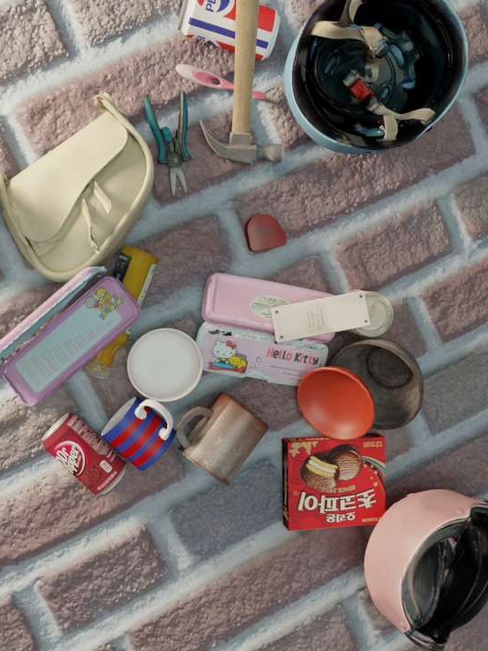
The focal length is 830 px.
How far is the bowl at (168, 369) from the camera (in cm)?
117.6
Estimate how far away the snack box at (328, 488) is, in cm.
125.9
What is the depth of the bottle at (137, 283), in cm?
116.0
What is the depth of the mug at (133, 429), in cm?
115.5
